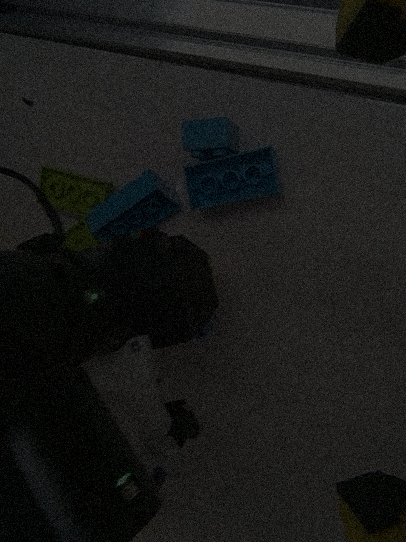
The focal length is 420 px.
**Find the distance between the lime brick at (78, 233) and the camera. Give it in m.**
approx. 0.347m

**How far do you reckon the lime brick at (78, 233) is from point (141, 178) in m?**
approx. 0.083m

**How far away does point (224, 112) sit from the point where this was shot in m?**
approx. 0.306m

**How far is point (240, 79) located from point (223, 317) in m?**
approx. 0.175m

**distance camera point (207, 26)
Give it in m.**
approx. 0.303m

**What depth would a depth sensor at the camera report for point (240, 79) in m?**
approx. 0.299m

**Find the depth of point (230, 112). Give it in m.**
approx. 0.304m

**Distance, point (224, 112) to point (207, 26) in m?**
approx. 0.063m

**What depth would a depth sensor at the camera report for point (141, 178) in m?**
approx. 0.300m

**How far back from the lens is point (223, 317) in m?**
approx. 0.324m

